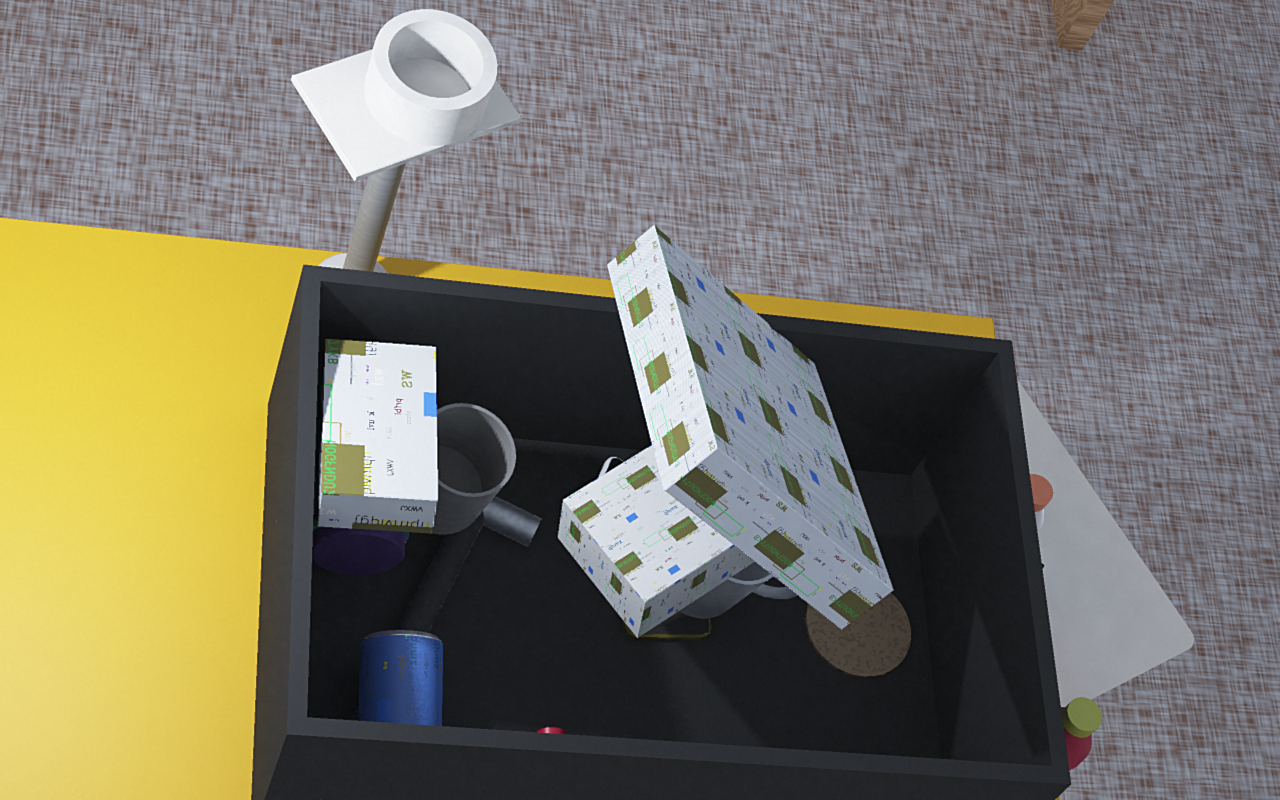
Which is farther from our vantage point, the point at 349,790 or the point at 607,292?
the point at 607,292

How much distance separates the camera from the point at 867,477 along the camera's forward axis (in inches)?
90.05

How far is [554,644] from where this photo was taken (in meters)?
2.122

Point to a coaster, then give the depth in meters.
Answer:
(862, 639), 2.195 meters

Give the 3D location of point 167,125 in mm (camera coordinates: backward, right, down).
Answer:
(-3219, -603, -351)

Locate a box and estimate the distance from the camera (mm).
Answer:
[745,430], 1845 mm

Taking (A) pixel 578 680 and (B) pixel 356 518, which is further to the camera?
(A) pixel 578 680

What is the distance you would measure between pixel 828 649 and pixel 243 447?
20.94 inches

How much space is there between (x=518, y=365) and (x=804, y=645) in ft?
1.152

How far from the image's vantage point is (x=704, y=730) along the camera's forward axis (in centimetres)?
211.7

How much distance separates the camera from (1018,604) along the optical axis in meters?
2.027

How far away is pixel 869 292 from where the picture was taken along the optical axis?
3368 mm

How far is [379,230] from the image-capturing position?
84.72 inches

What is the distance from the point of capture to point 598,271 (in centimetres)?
327.3

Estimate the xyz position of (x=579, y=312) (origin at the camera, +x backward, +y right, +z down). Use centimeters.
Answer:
(-204.1, -4.9, -7.1)

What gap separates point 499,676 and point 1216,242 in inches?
71.01

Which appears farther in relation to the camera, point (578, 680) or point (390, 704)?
point (578, 680)

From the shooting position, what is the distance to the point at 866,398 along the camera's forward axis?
217.8 centimetres

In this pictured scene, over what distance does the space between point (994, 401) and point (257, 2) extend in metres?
1.568
